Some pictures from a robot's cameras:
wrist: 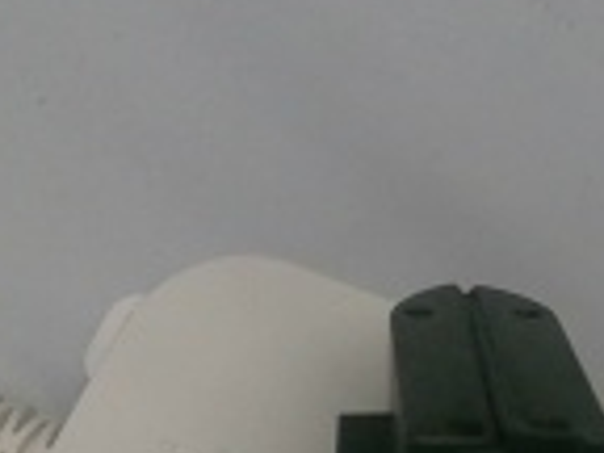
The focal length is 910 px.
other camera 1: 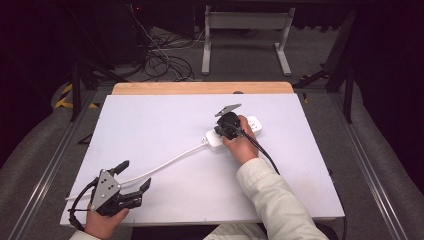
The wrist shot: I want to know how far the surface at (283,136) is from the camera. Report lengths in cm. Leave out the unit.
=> 16.4
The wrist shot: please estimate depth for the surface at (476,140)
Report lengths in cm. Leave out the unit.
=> 16.3
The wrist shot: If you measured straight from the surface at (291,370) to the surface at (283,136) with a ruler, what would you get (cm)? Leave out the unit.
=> 6.4
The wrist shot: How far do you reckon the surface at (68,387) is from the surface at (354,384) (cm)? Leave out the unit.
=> 5.4
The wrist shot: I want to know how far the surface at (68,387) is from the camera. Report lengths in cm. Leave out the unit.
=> 14.2
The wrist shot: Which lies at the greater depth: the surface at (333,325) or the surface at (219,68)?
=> surface at (219,68)
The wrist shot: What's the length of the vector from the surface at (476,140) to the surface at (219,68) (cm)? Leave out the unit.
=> 4.9
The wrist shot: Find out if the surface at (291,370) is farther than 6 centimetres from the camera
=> yes
